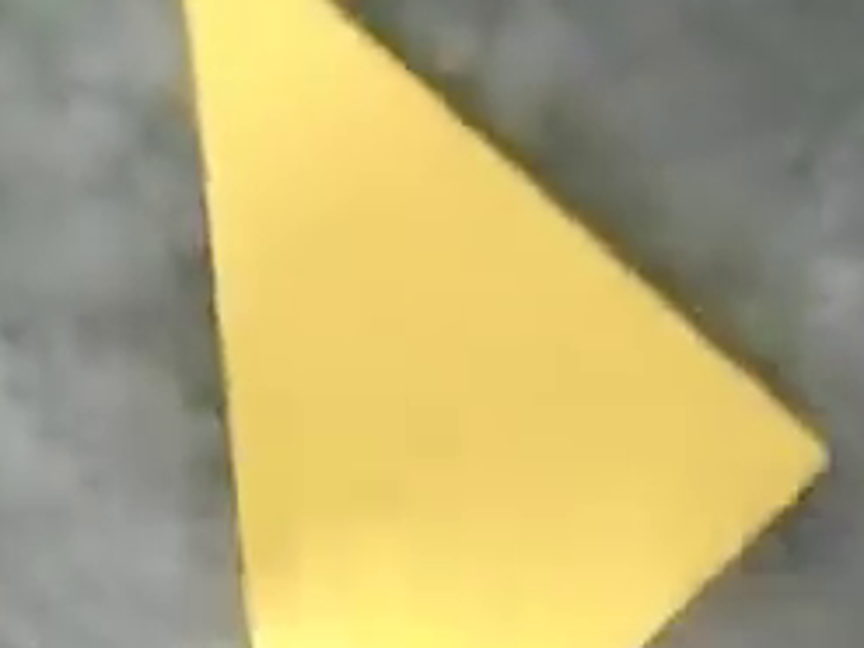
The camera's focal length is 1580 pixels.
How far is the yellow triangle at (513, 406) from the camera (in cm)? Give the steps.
Physical span ≈ 4.4 cm
Edges: (229, 435), (762, 381)
Span in pixels = √((762 - 229)² + (435 - 381)²) = 536 px
Distance = focal length × physical span / span in pixels = 1580 × 4.4 / 536 = 13.0 cm
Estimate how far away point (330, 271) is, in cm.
13.1
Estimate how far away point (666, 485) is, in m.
0.13
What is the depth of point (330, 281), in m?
0.13
